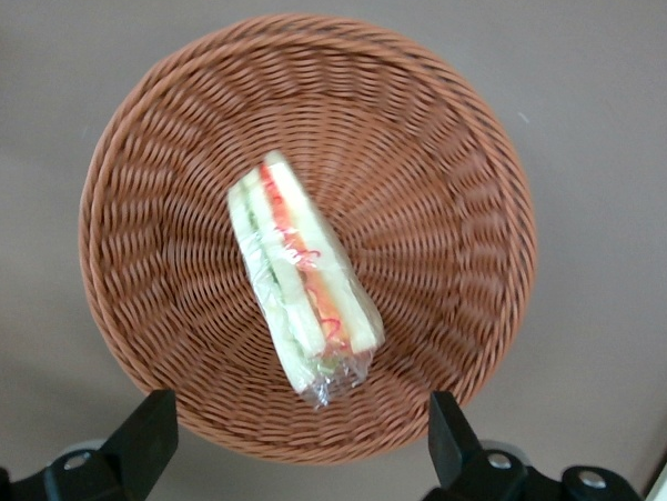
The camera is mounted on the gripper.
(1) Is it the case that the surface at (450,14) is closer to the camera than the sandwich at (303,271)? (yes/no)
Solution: no
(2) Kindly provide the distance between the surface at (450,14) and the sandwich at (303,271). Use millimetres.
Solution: 207 millimetres
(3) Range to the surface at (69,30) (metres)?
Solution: 0.304 metres
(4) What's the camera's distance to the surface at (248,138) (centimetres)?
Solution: 30.5 centimetres
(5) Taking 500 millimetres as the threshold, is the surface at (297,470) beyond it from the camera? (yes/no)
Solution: no
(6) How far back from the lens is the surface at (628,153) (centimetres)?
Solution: 31.0 centimetres
